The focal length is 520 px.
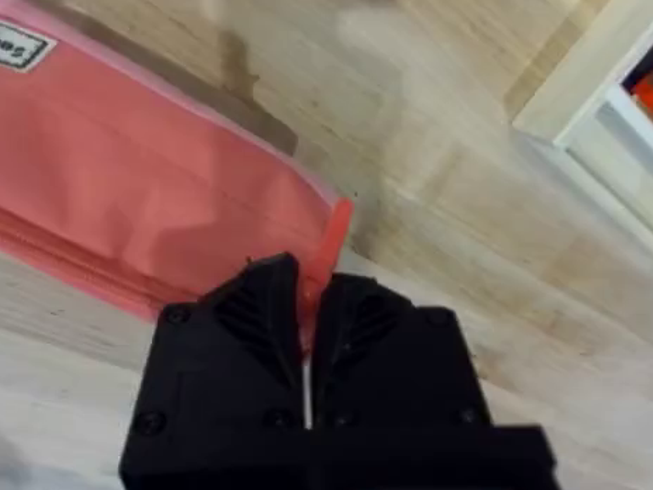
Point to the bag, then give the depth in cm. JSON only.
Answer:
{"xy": [102, 178], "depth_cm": 19.9}

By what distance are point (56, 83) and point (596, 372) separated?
1.489 ft

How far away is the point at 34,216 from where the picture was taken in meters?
0.19

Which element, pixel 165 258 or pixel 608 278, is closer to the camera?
pixel 165 258

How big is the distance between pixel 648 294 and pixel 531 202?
0.515ft

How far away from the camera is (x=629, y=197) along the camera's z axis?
14.17 inches

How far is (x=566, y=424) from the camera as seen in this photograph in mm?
473

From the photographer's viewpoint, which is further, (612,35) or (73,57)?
(612,35)

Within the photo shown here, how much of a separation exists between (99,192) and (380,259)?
18.9 cm

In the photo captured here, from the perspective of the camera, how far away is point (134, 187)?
0.20 metres

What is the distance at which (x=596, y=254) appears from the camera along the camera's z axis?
0.39 m

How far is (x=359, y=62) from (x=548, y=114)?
0.368 feet

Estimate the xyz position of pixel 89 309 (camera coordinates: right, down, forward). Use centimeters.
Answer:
(-13.9, 3.8, 29.7)

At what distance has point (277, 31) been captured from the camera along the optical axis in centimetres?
25.9

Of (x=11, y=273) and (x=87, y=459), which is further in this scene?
(x=87, y=459)

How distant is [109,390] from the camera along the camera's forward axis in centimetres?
32.6

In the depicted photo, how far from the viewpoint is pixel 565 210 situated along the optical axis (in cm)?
36.1

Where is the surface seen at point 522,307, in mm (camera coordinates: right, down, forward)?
(146, 47, 392)
